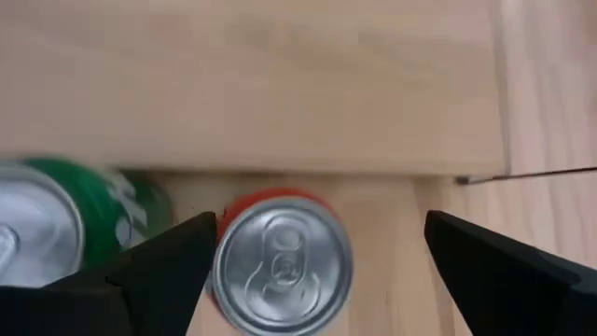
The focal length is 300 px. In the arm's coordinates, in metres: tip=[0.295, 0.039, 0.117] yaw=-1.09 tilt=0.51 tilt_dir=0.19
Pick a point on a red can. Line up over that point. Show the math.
Red can: pixel (281, 261)
Spot straight below the gripper: (317, 220)
Offset right in the image: about -0.014 m
Offset up in the image: about -0.015 m
Image right, in the arm's axes = (cos(yaw), sin(yaw)) = (cos(-1.09), sin(-1.09)) = (0.462, -0.887)
Image up, in the arm's axes = (-sin(yaw), cos(yaw)) = (0.887, 0.462)
Move = offset right * image right + offset up * image up = -0.014 * (0.462, -0.887) + (-0.015) * (0.887, 0.462) = (-0.020, 0.005) m
Goal = tip + move = (0.295, 0.039) + (-0.020, 0.005) = (0.275, 0.044) m
Distance to move = sqrt((-0.020)^2 + 0.005^2) = 0.021 m
Lined up before moving (within 0.02 m)? 0.021 >= 0.02, so no
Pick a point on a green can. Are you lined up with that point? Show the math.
Green can: pixel (65, 229)
Spot straight below the gripper: (317, 220)
Offset right in the image: about -0.092 m
Offset up in the image: about -0.003 m
Image right, in the arm's axes = (cos(yaw), sin(yaw)) = (cos(-1.09), sin(-1.09)) = (0.462, -0.887)
Image up, in the arm's axes = (-sin(yaw), cos(yaw)) = (0.887, 0.462)
Move = offset right * image right + offset up * image up = -0.092 * (0.462, -0.887) + (-0.003) * (0.887, 0.462) = (-0.045, 0.080) m
Goal = tip + move = (0.295, 0.039) + (-0.045, 0.080) = (0.250, 0.119) m
Distance to move = sqrt((-0.045)^2 + 0.080^2) = 0.092 m
Lined up (within 0.02 m)? 0.092 >= 0.02, so no
